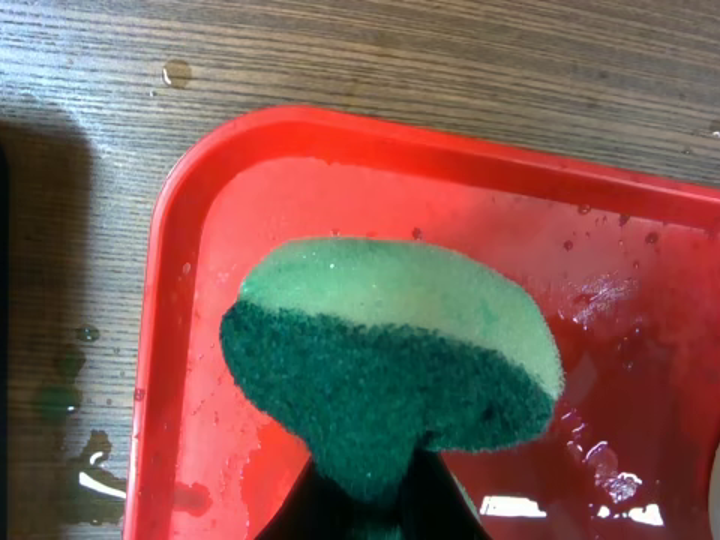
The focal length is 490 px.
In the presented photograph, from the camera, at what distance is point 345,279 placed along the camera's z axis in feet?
0.253

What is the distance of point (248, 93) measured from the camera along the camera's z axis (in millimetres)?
171

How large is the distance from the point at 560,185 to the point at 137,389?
167 millimetres

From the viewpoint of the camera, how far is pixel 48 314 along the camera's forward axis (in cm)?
17.8

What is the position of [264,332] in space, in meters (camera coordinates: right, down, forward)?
(-0.015, 0.010, 0.076)

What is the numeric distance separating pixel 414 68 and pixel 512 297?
0.398 feet

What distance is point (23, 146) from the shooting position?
0.546 feet

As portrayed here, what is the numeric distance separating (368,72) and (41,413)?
17.4 cm

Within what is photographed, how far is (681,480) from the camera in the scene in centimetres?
22.1

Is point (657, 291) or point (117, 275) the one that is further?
point (657, 291)

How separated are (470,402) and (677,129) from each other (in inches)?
7.02

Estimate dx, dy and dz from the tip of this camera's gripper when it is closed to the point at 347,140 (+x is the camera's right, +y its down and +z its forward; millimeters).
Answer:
(-7, -77, 69)

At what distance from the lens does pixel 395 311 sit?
0.243 ft

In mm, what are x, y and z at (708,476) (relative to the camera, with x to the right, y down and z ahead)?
(166, 98, 222)

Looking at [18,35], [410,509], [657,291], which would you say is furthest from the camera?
[657,291]

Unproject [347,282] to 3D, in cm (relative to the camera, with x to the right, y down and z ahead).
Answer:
(-0.2, 0.2, 7.7)

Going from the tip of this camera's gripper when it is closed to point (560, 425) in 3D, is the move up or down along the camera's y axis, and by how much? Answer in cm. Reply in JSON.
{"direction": "down", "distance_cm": 3.4}

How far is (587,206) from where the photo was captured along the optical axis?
0.618 ft

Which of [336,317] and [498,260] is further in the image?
[498,260]

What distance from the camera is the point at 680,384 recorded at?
21.0 centimetres

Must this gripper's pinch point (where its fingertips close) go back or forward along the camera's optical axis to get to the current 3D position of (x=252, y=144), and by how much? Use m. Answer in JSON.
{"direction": "forward", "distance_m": 0.067}

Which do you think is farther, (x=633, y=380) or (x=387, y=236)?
(x=633, y=380)

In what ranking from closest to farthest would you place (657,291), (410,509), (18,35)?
(410,509)
(18,35)
(657,291)

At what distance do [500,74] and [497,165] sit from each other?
3.8cm

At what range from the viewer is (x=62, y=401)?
0.184m

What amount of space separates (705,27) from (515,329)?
186mm

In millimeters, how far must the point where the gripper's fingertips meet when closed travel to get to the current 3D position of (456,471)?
128
